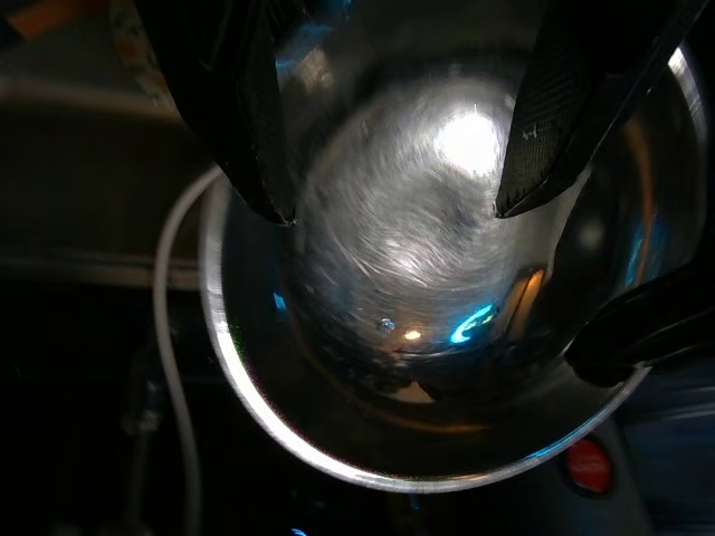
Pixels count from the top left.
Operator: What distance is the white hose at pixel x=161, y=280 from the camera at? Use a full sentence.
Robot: Seen from the camera, the white hose at pixel x=161, y=280 lies at a depth of 420 millimetres.
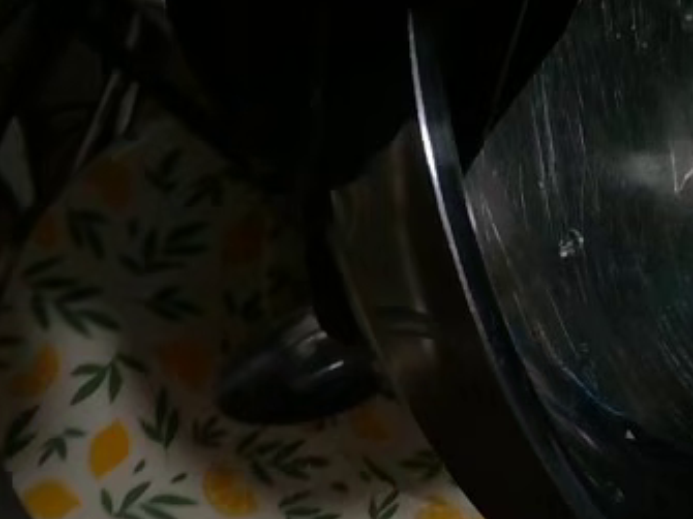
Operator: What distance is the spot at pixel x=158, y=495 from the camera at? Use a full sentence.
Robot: Seen from the camera, the spot at pixel x=158, y=495 lies at a depth of 263 millimetres.
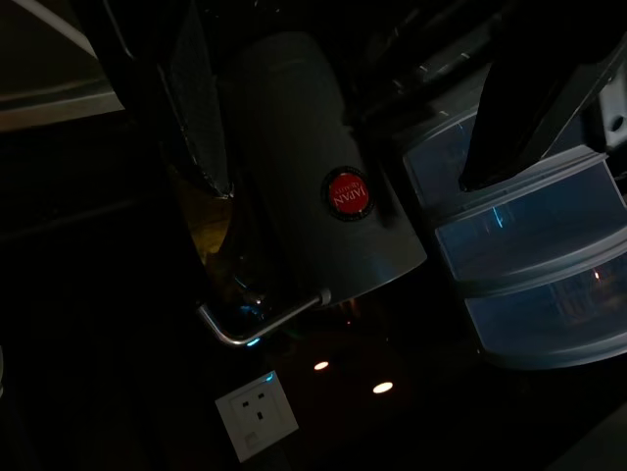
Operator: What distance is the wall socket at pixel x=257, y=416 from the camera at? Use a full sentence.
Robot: Seen from the camera, the wall socket at pixel x=257, y=416 lies at a depth of 488 millimetres.
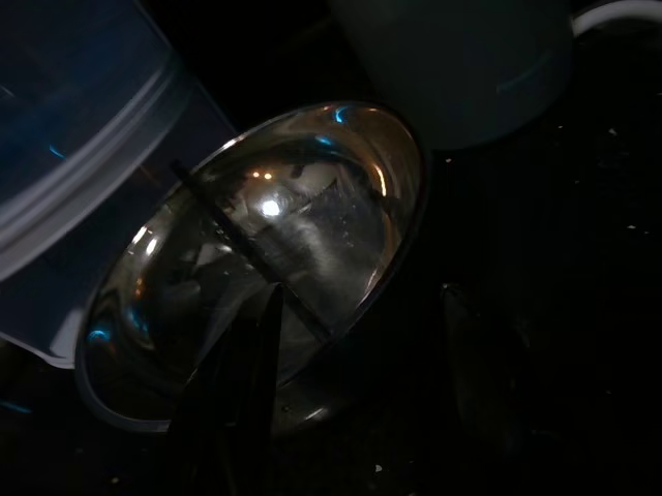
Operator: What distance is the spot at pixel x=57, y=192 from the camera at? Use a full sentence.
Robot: Seen from the camera, the spot at pixel x=57, y=192 lies at a depth of 201 millimetres.
